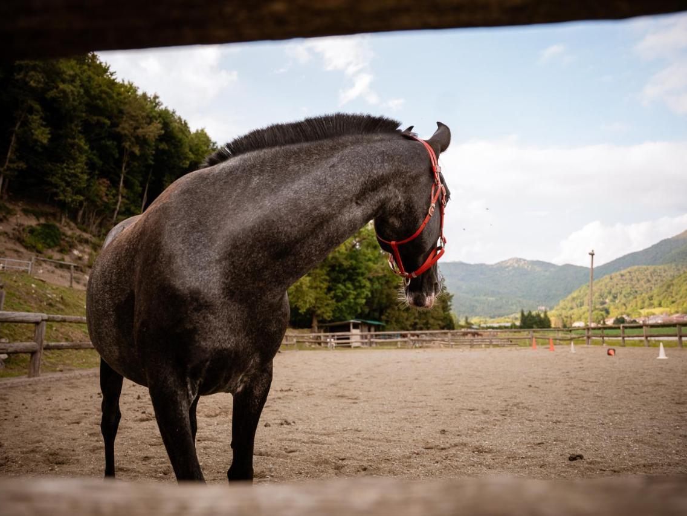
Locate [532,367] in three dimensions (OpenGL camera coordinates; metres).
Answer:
(6.09, -3.52, -14.28)

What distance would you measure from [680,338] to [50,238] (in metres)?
41.4

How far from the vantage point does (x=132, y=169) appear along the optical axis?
146 ft

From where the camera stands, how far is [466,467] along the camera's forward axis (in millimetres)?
4232

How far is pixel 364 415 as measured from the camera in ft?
23.0

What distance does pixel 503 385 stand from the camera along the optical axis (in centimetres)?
1017

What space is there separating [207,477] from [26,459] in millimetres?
2016

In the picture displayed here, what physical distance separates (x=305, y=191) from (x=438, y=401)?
6663mm

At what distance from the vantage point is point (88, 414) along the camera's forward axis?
685cm

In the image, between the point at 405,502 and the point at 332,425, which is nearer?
the point at 405,502

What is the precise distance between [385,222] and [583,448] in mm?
3694

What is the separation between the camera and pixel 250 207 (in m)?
2.50

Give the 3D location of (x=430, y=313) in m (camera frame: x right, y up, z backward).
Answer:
(11.22, -7.16, -57.39)

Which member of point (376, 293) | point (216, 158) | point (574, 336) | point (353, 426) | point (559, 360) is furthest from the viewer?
point (376, 293)

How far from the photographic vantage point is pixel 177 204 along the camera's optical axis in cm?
259

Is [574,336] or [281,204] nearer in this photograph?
[281,204]

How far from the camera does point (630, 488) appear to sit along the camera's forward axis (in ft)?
1.75

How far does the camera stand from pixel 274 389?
9.97 metres

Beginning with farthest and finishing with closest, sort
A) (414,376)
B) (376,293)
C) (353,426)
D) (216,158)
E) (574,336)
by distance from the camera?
(376,293)
(574,336)
(414,376)
(353,426)
(216,158)

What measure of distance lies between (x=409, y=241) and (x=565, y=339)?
35.7 metres

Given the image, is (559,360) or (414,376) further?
(559,360)

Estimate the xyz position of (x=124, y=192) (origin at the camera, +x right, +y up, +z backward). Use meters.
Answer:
(-20.98, 6.26, -43.45)

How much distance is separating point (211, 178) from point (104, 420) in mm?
2790
